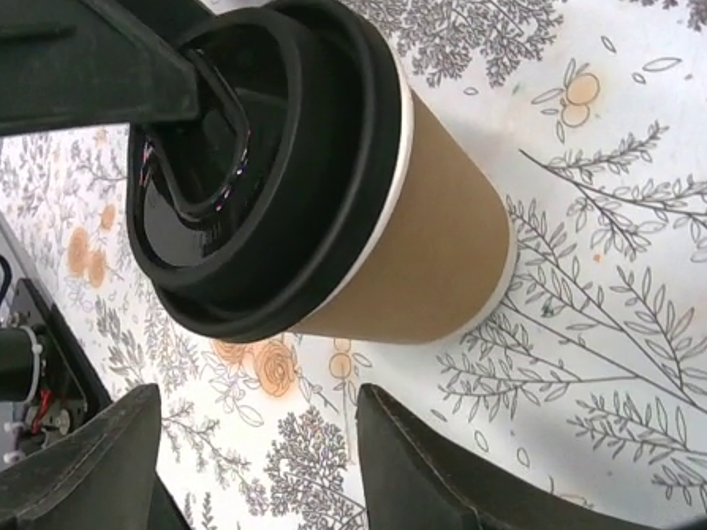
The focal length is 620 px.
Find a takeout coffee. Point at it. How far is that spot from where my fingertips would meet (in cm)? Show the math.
Where the fingertips would meet: at (257, 400), depth ~ 14.9 cm
Takeout coffee: at (317, 206), depth ~ 13.1 cm
Ahead = object depth - fingertip depth = 13.1 - 14.9 = -1.8 cm
Right of the fingertips ~ 1.3 cm
Down from the fingertips ~ -4.3 cm
Total distance = sqrt(ahead**2 + right**2 + down**2) = sqrt((-1.8)**2 + 1.3**2 + (-4.3)**2) = 4.8 cm
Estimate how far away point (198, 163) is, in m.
0.159
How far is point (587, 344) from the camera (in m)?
0.188
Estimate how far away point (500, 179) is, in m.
0.213
